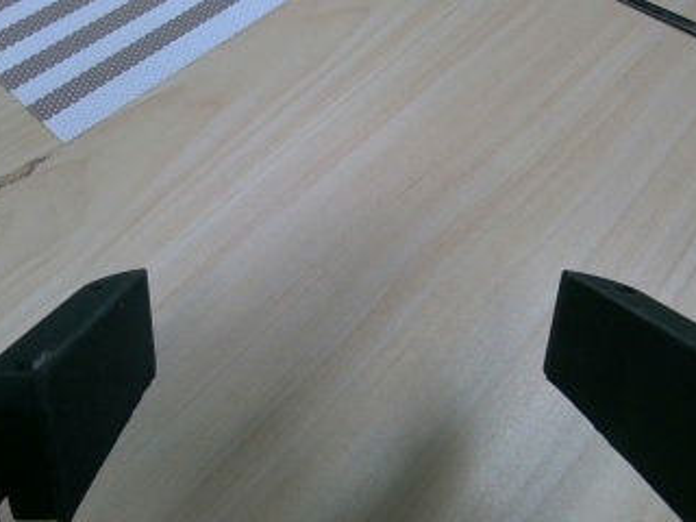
(1) What's the depth of the point at column 573, row 288 in this frame?
Solution: around 9.1 cm
(2) Of the point at column 153, row 88 and the point at column 320, row 377, which has the smaller depth?
Solution: the point at column 320, row 377
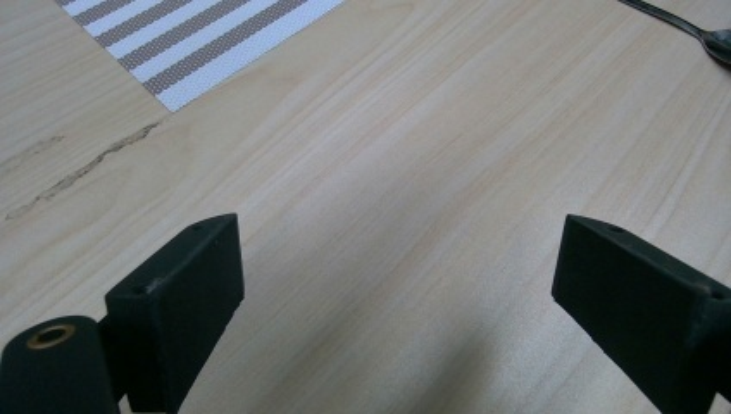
(3) What's the depth of the point at column 359, row 118 in this frame?
Solution: around 16.7 cm
(4) Of the point at column 685, row 90 and the point at column 107, row 235, which has the smaller depth?
Solution: the point at column 107, row 235
